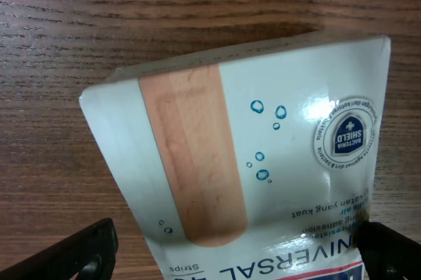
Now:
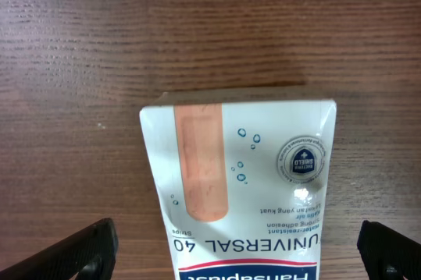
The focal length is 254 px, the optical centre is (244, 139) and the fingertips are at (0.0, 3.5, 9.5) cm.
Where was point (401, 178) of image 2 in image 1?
[412, 154]
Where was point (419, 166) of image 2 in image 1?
out of view
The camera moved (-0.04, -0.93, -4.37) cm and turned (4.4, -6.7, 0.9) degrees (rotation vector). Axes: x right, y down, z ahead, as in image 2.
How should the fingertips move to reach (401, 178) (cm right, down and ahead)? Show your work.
Match in image 1: (412, 154)
Lens distortion: small
With the camera's turn undone = (412, 154) rotated by (-4.4, 6.7, -0.9) degrees = (460, 173)
Parallax in x = 460 − 401 = 59 px
Pixels from centre = 460 − 244 = 216 px
Depth = (focal length × move right − pixels from centre × move ahead) ÷ parallax = (254 × (-0.04) − 216 × (-4.37)) ÷ 59 = (-10.16 − (-943.92)) ÷ 59 = 933.76 ÷ 59 = 15.8 cm
Right of the camera = (x − centre x) × depth ÷ focal length = (401 − 244) × 15.8 ÷ 254 = 9.8 cm
Down from the camera = (y − centre y) × depth ÷ focal length = (178 − 139) × 15.8 ÷ 254 = 2.4 cm
From the fingertips = (right, down, depth) − fingertips = (9.8, 2.4, 15.8) − (0.0, 3.5, 9.5) = (9.8, -1.1, 6.3) cm
Between the fingers? no
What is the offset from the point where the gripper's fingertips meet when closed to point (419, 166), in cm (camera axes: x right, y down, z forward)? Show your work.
Match in image 1: out of view, so can't triangulate
Depth ≈ 15.6 cm
Right of the camera = (x − centre x) × depth ÷ focal length = (419 − 244) × 15.6 ÷ 254 = 10.7 cm
Down from the camera = (y − centre y) × depth ÷ focal length = (166 − 139) × 15.6 ÷ 254 = 1.7 cm
From the fingertips = (right, down, depth) − fingertips = (10.7, 1.7, 15.6) − (0.0, 3.5, 9.5) = (10.7, -1.8, 6.1) cm
Between the fingers? no
